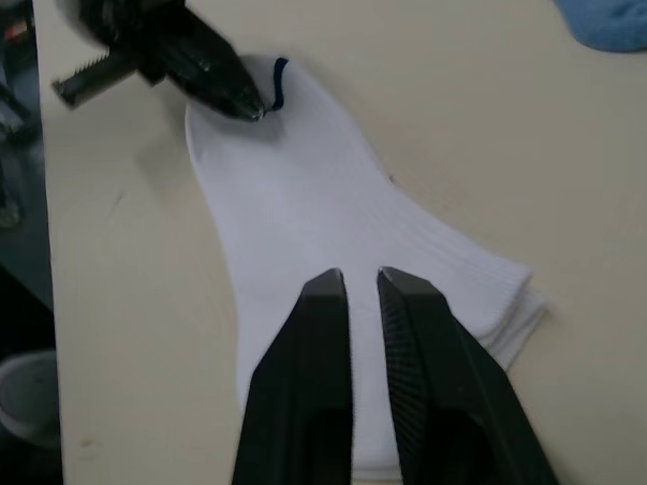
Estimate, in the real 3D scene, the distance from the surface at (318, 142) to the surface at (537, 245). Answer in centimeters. 11.0
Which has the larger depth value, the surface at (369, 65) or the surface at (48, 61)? surface at (48, 61)
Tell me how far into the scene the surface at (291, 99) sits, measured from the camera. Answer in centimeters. 22.2
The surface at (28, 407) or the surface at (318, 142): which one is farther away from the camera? surface at (28, 407)
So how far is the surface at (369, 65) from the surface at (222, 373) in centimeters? 18.5
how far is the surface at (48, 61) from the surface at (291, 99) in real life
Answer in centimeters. 30.7
